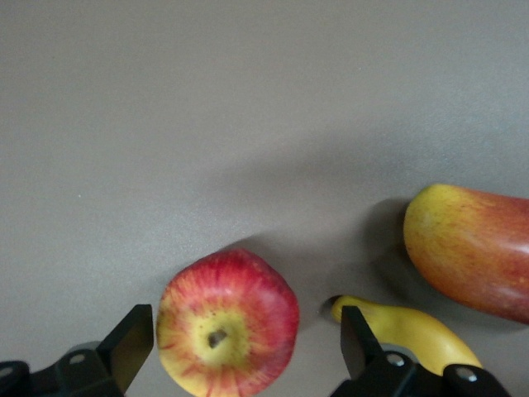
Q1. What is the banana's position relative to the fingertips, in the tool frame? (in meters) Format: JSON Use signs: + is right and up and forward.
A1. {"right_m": 0.090, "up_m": -0.009, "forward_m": 0.012}

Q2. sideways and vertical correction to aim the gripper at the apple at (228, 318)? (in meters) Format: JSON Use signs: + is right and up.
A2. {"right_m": -0.007, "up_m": 0.013}

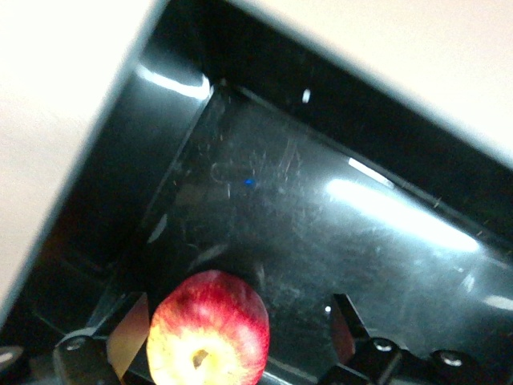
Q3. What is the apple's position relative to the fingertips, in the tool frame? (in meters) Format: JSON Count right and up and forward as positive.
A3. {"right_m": -0.015, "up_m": -0.006, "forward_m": -0.005}

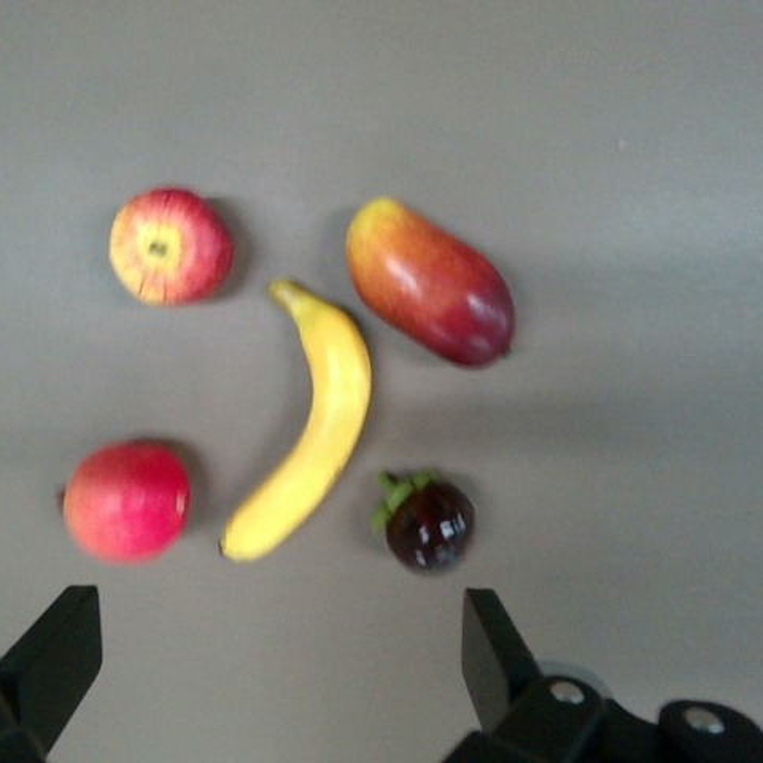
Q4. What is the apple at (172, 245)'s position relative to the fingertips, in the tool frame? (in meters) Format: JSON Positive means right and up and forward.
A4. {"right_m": -0.073, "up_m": 0.126, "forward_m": 0.195}

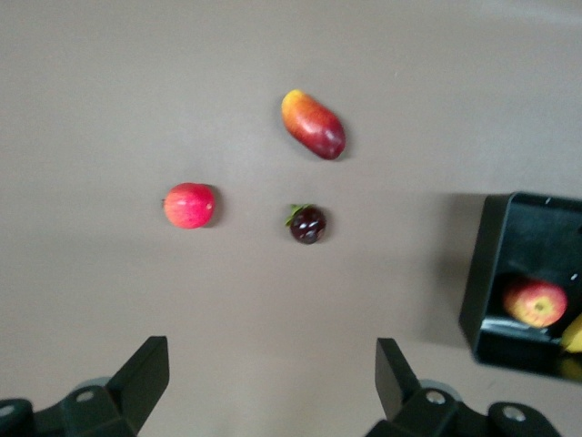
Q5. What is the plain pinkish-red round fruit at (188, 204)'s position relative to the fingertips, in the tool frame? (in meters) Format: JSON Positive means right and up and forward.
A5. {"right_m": -0.155, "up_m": 0.056, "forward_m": 0.394}

